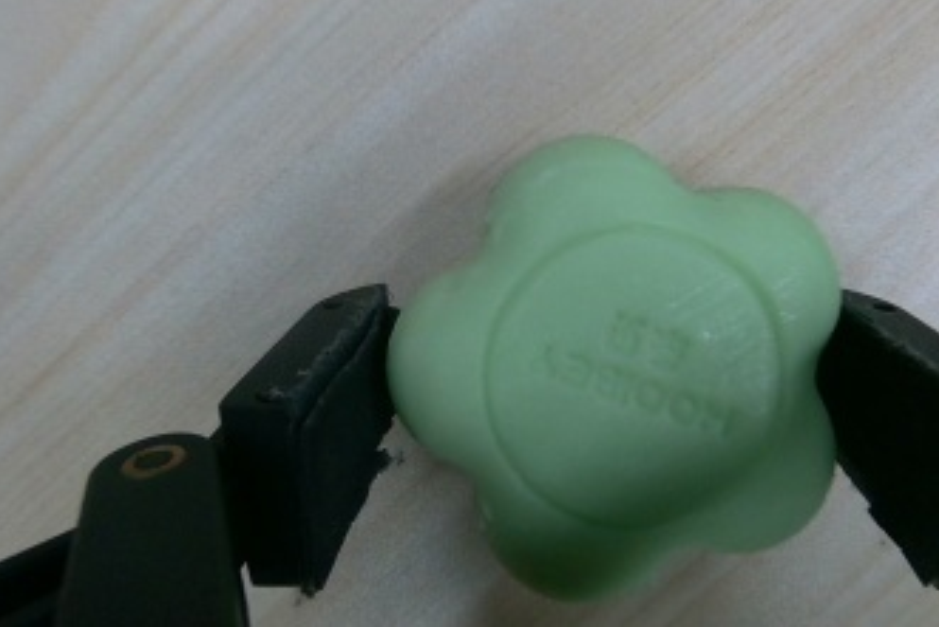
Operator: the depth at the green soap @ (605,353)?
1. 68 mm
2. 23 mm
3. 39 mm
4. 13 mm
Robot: 1. 68 mm
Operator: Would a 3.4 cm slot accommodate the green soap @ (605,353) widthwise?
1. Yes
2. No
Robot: 2. No
